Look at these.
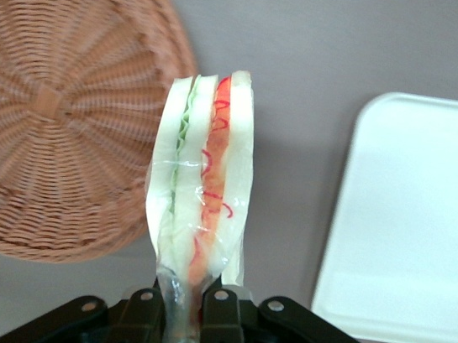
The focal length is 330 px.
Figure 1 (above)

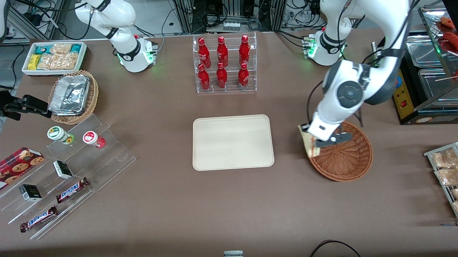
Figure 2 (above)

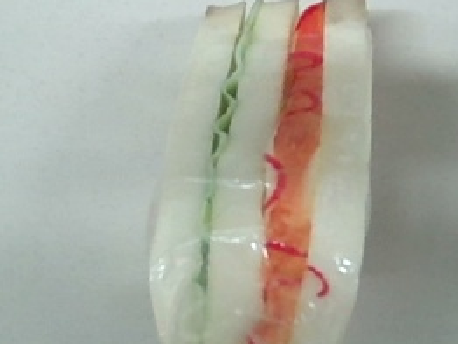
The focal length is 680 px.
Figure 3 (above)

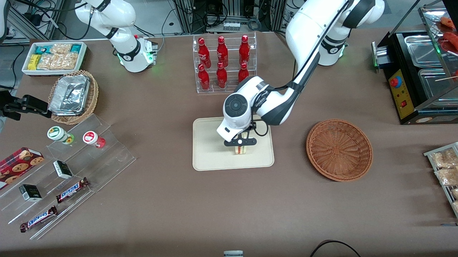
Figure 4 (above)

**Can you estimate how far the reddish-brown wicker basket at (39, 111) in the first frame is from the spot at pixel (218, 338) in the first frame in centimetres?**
30.0 centimeters

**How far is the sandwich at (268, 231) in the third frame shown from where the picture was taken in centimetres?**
14.4 centimeters

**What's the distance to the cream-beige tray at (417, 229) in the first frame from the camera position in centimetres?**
34.3 centimeters

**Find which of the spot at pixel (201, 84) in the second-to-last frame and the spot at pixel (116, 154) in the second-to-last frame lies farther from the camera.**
The spot at pixel (116, 154) in the second-to-last frame

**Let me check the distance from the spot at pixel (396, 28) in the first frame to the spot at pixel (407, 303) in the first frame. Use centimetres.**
28.8 centimeters

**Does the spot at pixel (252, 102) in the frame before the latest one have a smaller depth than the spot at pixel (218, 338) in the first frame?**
No

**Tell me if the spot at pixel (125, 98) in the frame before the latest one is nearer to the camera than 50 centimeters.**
Yes

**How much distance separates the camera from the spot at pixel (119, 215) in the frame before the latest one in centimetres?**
25.8 centimeters

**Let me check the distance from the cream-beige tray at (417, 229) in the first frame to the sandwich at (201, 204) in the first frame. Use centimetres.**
28.7 centimeters

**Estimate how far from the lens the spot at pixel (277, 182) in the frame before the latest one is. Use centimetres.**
15.1 centimeters

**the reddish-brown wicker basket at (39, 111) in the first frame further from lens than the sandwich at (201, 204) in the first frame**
Yes

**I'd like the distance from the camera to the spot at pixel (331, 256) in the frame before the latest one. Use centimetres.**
13.9 centimeters

